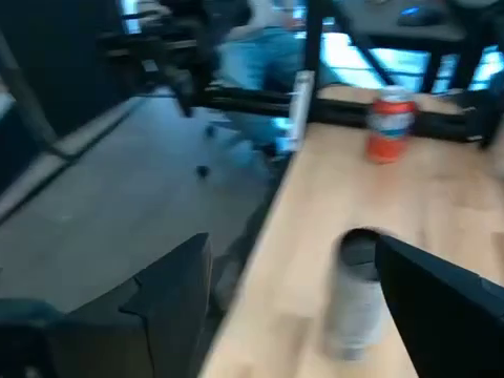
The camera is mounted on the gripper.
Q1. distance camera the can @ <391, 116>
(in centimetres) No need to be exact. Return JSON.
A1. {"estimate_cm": 54}

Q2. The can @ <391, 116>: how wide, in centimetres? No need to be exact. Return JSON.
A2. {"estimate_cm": 7}

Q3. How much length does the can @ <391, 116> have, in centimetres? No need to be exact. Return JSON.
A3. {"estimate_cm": 13}

